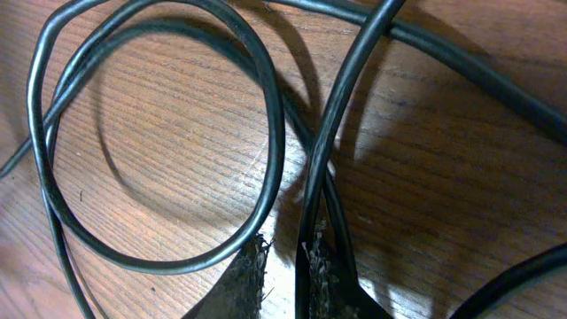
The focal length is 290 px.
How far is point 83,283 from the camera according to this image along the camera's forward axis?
17.7 cm

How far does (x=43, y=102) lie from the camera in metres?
0.157

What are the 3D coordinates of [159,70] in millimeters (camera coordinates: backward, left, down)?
(-114, 49, -35)

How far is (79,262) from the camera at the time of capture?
175 mm

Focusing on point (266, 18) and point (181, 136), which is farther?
point (181, 136)

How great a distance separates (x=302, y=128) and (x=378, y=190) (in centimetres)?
2.9

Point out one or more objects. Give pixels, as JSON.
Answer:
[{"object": "black cable", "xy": [330, 124]}]

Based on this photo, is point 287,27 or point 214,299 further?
point 287,27

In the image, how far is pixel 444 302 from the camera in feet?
0.268

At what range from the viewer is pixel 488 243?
2.90 inches

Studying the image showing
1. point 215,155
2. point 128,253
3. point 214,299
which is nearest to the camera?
point 214,299

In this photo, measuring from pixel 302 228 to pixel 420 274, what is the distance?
0.120 ft

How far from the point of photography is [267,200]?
3.61 inches

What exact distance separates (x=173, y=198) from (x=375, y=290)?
0.087 meters

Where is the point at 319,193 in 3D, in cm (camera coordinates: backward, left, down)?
(-8.7, -1.2, 1.1)

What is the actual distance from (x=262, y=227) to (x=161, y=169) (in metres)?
0.053

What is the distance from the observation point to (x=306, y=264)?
0.306 ft

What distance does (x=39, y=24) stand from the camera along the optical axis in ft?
0.474
